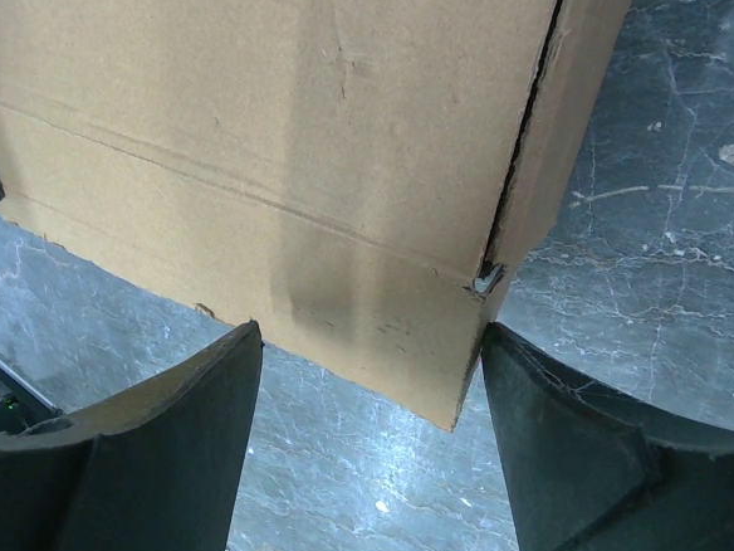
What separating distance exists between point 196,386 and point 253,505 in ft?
0.925

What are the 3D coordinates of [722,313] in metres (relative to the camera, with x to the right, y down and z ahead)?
(0.109, 0.012, 0.147)

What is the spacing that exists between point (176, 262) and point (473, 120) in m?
0.121

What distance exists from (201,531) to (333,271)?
0.234 feet

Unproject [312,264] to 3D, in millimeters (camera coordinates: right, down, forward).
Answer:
(-16, -3, 143)

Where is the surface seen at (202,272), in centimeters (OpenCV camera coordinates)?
(-5.7, -0.1, 17.2)

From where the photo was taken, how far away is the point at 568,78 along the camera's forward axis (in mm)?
101

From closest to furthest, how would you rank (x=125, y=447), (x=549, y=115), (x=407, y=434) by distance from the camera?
(x=125, y=447) < (x=549, y=115) < (x=407, y=434)

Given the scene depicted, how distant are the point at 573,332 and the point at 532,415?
83 mm

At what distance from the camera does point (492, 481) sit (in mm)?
218

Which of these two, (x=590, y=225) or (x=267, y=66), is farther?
(x=590, y=225)

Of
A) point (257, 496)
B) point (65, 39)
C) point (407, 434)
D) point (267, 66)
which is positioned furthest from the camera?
point (257, 496)

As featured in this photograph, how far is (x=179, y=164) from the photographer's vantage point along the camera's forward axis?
0.507 feet

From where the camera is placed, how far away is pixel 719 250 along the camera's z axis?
0.466 ft

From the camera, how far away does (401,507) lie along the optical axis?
0.841 feet

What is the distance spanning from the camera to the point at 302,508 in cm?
30.7

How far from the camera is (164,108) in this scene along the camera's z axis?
148 mm

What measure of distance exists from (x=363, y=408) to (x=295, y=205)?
0.141m

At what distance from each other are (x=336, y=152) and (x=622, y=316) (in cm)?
11.2

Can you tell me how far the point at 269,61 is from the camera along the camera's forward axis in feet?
0.403

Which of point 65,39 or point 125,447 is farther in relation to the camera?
point 65,39

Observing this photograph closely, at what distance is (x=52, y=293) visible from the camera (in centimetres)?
40.0
